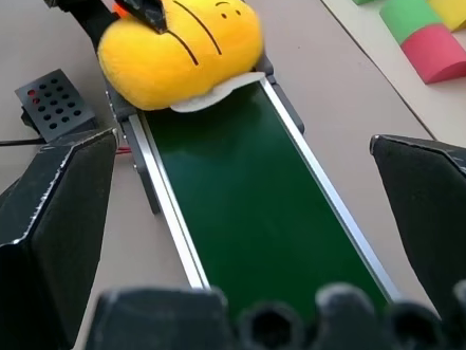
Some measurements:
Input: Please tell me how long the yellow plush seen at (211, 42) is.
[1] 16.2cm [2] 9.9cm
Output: 2
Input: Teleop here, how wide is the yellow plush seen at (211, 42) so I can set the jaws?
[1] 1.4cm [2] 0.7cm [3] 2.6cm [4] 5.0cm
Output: 4
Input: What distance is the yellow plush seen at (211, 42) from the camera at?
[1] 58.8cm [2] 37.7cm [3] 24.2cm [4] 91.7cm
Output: 3
